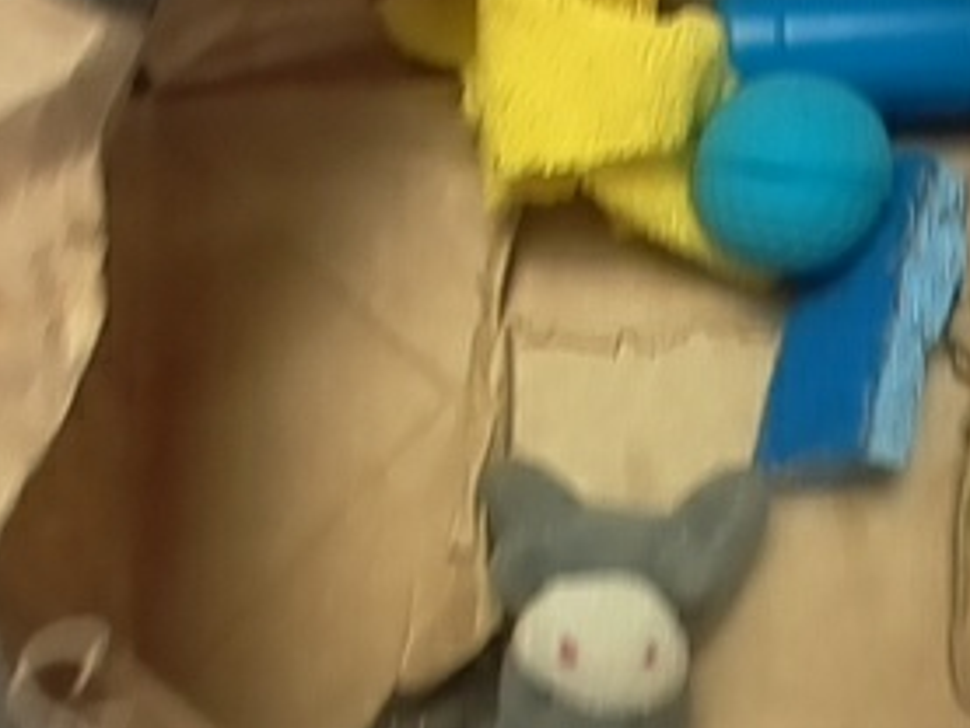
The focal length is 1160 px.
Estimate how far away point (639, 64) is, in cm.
22.0
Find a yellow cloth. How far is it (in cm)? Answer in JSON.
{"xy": [593, 89], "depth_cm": 22.0}
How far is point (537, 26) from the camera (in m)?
0.216
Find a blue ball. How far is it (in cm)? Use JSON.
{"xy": [796, 159], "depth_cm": 22.0}
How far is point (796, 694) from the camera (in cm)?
25.5
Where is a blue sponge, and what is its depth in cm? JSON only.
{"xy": [866, 327], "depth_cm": 23.8}
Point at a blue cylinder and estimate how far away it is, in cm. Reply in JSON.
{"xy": [943, 47], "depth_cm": 24.7}
